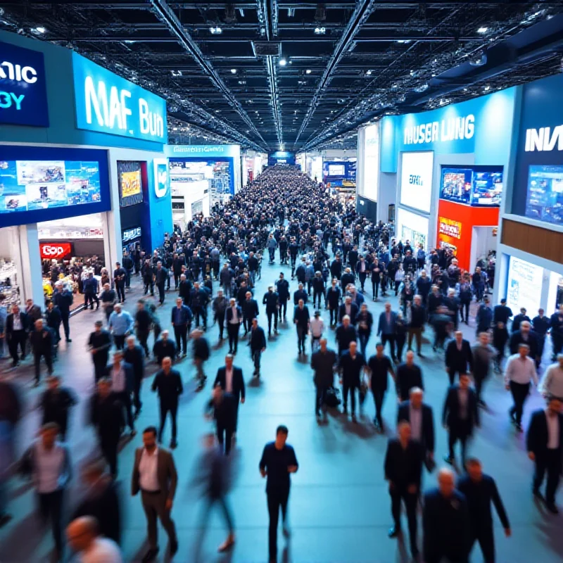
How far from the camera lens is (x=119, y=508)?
4324 mm

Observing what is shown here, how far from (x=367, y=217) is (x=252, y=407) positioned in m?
29.0

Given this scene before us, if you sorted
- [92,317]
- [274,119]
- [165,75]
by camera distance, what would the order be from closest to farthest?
1. [92,317]
2. [165,75]
3. [274,119]

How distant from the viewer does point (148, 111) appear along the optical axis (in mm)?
21375

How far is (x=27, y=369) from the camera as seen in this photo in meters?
10.2

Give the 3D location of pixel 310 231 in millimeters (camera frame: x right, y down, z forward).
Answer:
(1335, -2324, 24016)

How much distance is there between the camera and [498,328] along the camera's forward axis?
31.3 ft

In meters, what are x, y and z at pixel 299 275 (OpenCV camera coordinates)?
(0.50, -0.17, 14.36)

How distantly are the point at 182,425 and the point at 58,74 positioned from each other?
1035 centimetres

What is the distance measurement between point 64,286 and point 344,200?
123 ft

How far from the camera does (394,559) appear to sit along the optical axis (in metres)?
4.94

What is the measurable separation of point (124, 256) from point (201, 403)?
11753mm

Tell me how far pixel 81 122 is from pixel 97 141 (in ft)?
4.43

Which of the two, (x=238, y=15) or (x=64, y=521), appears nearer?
(x=64, y=521)

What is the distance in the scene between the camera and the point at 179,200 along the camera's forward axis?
94.2ft

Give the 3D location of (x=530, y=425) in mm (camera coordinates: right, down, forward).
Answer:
(2644, 1525, 5434)

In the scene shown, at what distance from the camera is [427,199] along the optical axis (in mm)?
21828

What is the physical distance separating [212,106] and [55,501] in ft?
101

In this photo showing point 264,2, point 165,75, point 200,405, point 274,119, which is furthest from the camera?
point 274,119

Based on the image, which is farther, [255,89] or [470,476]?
[255,89]

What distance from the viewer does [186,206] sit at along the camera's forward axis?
93.1 ft

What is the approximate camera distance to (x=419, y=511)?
572cm

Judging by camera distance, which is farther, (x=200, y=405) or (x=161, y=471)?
(x=200, y=405)
